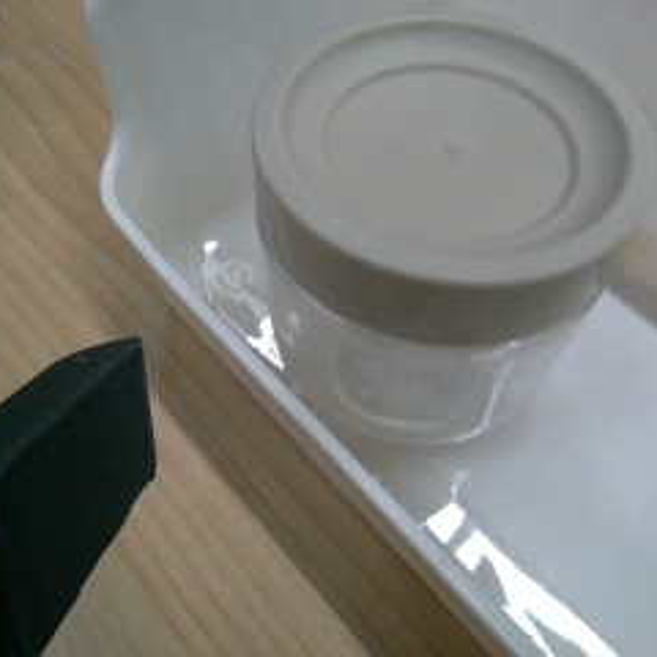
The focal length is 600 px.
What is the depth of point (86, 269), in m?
0.204
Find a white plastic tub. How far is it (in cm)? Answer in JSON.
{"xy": [554, 521], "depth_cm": 16.5}
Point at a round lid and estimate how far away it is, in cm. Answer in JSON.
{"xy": [450, 140], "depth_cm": 12.2}
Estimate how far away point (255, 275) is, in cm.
20.3
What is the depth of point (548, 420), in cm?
18.1
